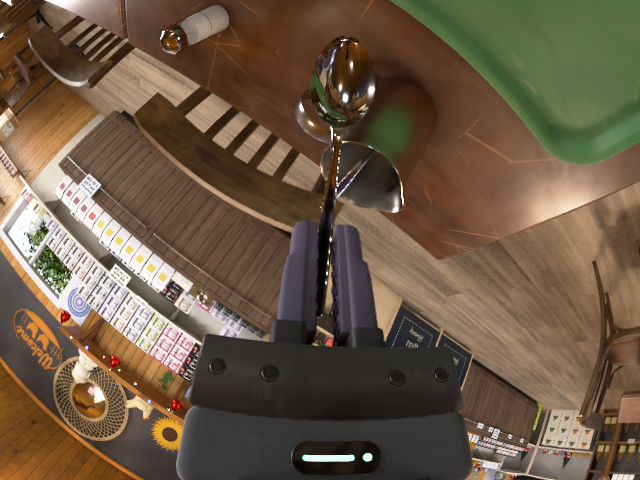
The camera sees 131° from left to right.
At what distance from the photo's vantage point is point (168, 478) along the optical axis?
1.671 metres

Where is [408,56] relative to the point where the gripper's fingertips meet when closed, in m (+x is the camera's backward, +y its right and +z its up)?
(-0.078, 0.078, 0.165)

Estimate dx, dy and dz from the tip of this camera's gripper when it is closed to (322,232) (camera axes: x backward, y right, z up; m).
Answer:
(0.003, -0.001, 0.002)

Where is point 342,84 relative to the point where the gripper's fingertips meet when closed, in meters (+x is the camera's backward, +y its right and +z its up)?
(0.014, 0.008, 0.070)

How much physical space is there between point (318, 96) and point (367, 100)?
22 mm

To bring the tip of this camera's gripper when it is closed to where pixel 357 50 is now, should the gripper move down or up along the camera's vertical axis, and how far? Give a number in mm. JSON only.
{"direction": "up", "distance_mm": 85}

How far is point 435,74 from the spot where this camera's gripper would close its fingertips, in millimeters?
198

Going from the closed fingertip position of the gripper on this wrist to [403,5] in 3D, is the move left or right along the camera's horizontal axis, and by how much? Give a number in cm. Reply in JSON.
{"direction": "right", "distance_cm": 6.2}

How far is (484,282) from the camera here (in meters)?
1.609

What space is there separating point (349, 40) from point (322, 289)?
12.2cm

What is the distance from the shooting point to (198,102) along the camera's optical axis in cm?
50.3

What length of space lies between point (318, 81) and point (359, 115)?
24 mm

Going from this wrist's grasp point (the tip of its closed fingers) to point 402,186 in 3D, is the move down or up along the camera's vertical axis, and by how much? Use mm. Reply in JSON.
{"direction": "up", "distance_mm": 39}

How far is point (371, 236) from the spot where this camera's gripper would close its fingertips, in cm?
175.4

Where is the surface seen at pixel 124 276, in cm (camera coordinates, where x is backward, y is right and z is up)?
(-189.5, -159.9, -29.9)

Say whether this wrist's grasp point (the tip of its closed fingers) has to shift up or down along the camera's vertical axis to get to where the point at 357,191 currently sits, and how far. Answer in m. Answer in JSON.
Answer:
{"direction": "up", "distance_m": 0.043}

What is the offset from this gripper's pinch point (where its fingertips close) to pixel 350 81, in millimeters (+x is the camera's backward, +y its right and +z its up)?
(15, 12, 72)

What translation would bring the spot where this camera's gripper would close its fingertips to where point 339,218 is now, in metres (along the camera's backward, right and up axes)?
(-1.734, 0.128, 0.142)

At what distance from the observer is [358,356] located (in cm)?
6.7

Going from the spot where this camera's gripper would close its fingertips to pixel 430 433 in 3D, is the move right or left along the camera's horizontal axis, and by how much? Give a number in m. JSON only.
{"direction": "right", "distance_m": 0.023}
